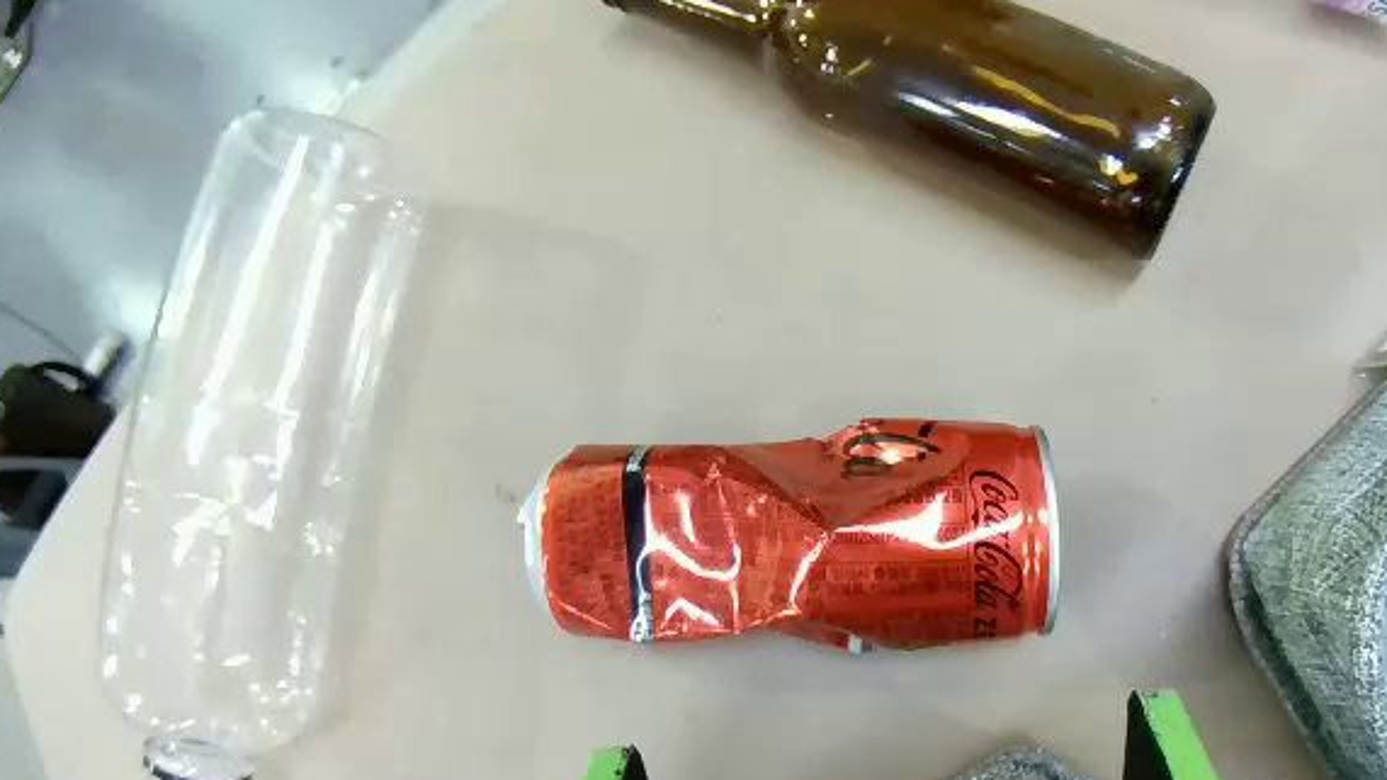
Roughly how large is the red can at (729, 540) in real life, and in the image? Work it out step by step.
Physical size: about 12.7 cm
Edge pixels: (531, 548), (1058, 527)
Size in the image = sqrt((1058 - 531)^2 + (548 - 527)^2) = 527 px
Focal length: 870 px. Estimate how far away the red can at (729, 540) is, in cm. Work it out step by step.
Distance = focal length * physical size / size in the image = 870 * 12.7 / 527 = 21.0 cm
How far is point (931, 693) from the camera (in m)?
0.233
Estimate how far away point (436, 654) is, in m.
0.267
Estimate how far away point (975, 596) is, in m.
0.190
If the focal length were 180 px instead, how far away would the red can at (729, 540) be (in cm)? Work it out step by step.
Distance = focal length * physical size / size in the image = 180 * 12.7 / 527 = 4.3 cm
